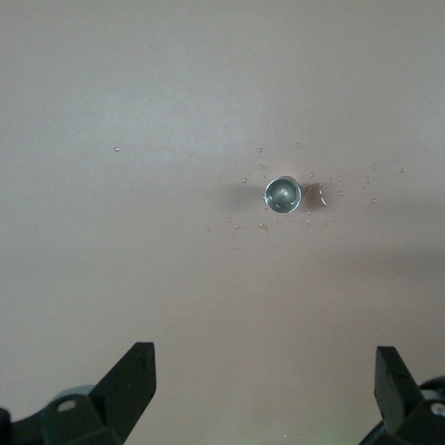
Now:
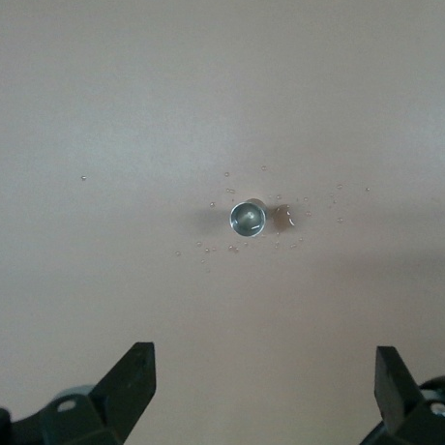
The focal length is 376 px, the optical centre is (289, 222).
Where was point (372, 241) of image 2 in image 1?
[405, 224]
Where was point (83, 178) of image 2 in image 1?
[116, 149]
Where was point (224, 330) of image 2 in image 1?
[251, 307]
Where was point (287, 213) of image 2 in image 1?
[320, 192]
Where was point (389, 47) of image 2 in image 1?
[434, 22]
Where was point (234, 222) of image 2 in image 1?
[269, 198]
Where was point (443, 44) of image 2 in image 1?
out of view
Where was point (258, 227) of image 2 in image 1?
[293, 204]
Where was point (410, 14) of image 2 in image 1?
out of view
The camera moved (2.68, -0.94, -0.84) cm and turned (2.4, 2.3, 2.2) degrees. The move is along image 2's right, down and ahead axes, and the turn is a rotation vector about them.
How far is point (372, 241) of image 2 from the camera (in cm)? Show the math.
In image 1: (405, 224)
Lens distortion: small
Without the rotation = (405, 224) rotated by (-2.4, -2.3, -2.2) degrees = (389, 236)
Parallax in x = 389 - 372 = 17 px
Pixels from centre = 389 - 289 = 100 px
Depth = (focal length * move right - pixels from centre * move ahead) / parallax = (376 * 2.68 - 100 * (-0.84)) / 17 = (1007.68 - (-84)) / 17 = 1091.68 / 17 = 64.2 cm
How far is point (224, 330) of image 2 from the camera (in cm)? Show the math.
In image 1: (251, 307)
Lens distortion: small
Without the rotation = (251, 307) rotated by (-2.4, -2.3, -2.2) degrees = (239, 326)
Parallax in x = 239 - 224 = 15 px
Pixels from centre = 239 - 289 = -50 px
Depth = (focal length * move right - pixels from centre * move ahead) / parallax = (376 * 2.68 - (-50) * (-0.84)) / 15 = (1007.68 - 42) / 15 = 965.68 / 15 = 64.4 cm
